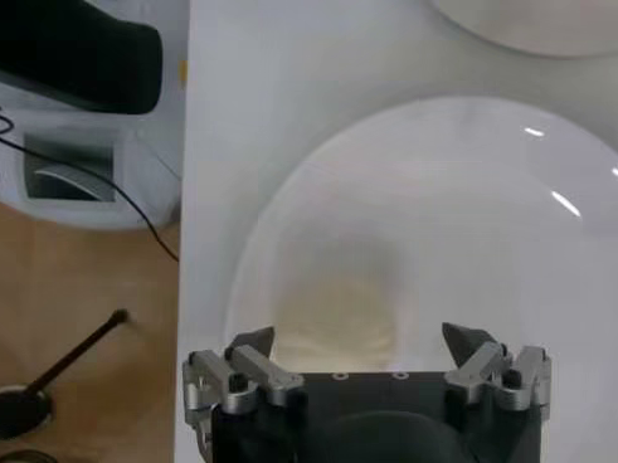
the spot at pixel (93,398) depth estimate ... 102.1 cm
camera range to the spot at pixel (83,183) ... 80.6 cm
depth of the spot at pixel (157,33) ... 80.8 cm
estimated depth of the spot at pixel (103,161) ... 86.9 cm
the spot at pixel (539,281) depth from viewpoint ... 27.6 cm
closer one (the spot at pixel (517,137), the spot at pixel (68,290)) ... the spot at pixel (517,137)
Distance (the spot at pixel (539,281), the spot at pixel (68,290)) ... 105.8 cm
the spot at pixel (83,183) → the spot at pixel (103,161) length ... 8.1 cm
